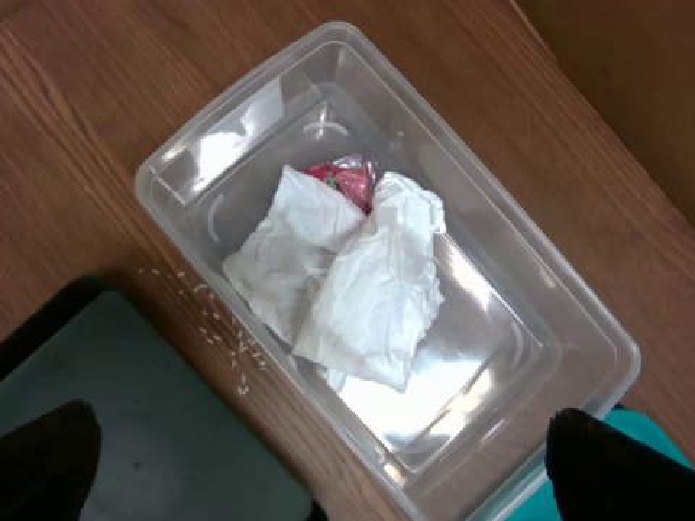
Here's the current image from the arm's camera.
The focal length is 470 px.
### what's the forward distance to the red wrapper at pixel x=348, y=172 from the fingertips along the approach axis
31.0 centimetres or so.

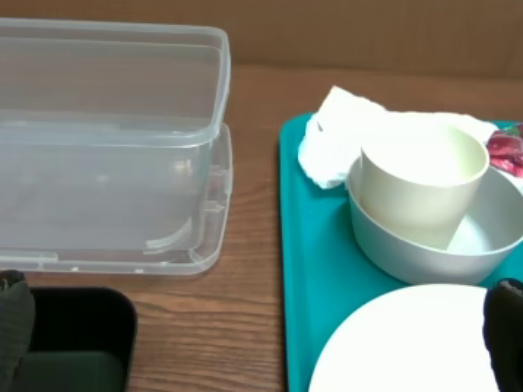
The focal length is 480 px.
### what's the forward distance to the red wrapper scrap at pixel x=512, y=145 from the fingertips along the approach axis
28.6 centimetres or so.

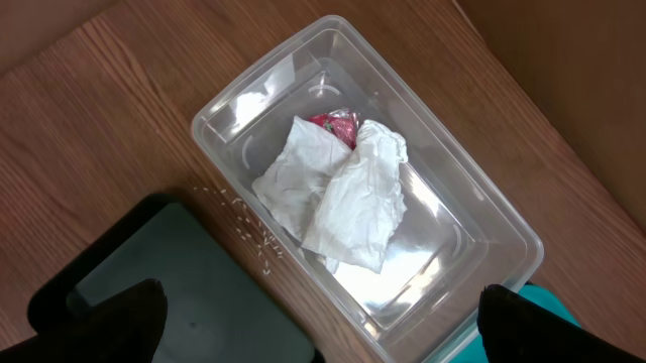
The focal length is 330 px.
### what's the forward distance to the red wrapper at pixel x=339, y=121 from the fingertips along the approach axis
30.9 centimetres or so.

